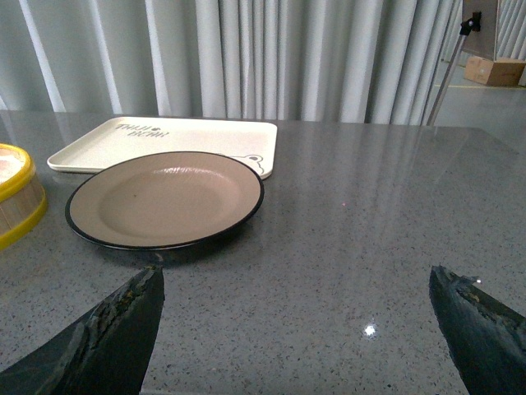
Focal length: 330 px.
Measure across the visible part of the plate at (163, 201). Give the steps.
Actual size ~ 21.7 cm
Opposite edges: (65, 215), (262, 187)
Size in pixels = sqrt((262 - 65)**2 + (215 - 187)**2) = 199 px
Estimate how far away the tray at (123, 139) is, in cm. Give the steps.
Actual size ~ 37.8 cm
Opposite edges: (71, 143), (275, 149)
Size in pixels = sqrt((275 - 71)**2 + (149 - 143)**2) = 204 px
Distance from the camera = focal length * actual size / size in pixels = 330 * 37.8 / 204 = 61.1 cm
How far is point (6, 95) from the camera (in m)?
0.800
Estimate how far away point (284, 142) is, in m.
0.672
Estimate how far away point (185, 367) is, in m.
0.248
